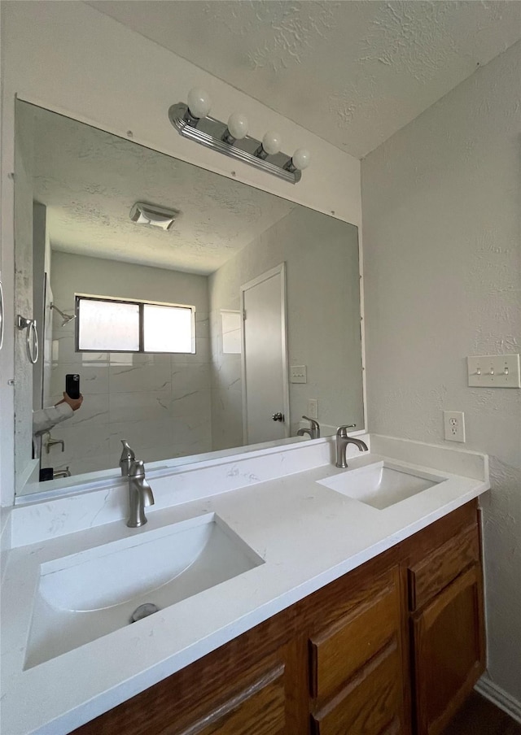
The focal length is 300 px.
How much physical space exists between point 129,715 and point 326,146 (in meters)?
1.98

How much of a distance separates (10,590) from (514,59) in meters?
2.10

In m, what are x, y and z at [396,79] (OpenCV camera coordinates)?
(0.53, -1.12, 1.16)

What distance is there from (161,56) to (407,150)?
3.51 feet

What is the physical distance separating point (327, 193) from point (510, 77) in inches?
28.0

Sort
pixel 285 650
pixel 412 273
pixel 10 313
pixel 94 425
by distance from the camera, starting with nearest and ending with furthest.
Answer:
pixel 285 650, pixel 10 313, pixel 94 425, pixel 412 273

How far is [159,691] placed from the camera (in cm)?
48

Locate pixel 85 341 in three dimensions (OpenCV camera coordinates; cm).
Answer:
(-61, -9, 104)

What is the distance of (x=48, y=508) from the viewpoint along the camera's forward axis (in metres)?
0.81

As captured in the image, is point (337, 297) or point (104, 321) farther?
point (337, 297)

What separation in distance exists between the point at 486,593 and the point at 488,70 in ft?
6.41

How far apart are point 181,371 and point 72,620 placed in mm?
802

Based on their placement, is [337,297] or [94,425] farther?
[337,297]

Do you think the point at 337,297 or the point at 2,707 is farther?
the point at 337,297

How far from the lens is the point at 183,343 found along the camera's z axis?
1.24 meters

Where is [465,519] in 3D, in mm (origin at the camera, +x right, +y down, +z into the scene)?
(732, 543, 1063)

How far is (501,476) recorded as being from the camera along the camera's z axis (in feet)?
3.54

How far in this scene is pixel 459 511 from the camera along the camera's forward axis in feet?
3.40

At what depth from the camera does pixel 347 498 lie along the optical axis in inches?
39.3

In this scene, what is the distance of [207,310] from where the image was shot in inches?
50.6

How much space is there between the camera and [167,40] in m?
1.01

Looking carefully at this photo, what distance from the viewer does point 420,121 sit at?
1.31 metres

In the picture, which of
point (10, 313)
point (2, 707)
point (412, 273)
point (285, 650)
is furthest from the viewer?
point (412, 273)
